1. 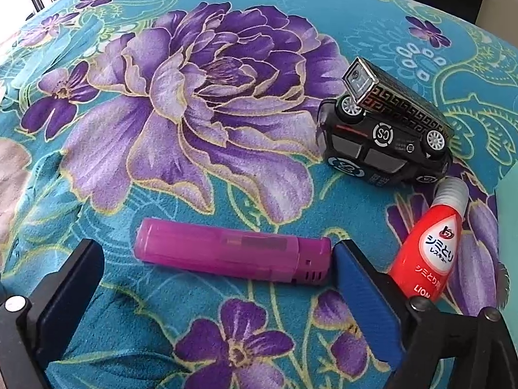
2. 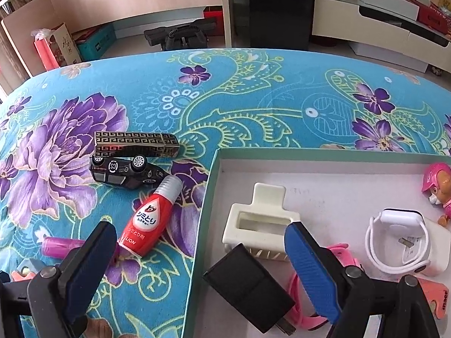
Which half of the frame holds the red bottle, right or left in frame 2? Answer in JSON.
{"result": "left"}

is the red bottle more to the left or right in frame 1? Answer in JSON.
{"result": "right"}

